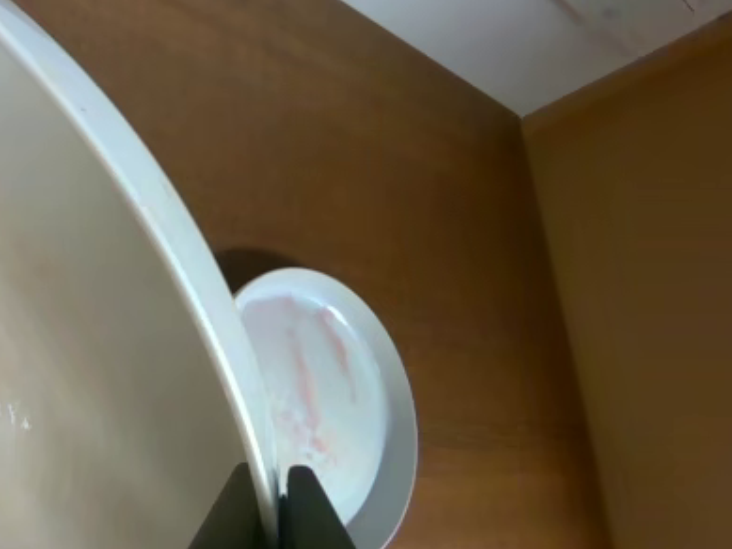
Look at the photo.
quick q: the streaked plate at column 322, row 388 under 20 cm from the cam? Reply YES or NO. NO
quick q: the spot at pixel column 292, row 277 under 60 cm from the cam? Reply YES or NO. YES
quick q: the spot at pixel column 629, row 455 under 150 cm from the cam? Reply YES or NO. YES
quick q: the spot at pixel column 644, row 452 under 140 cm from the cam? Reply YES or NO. YES
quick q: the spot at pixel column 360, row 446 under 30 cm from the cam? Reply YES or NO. NO
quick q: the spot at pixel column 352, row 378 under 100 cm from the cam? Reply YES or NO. YES
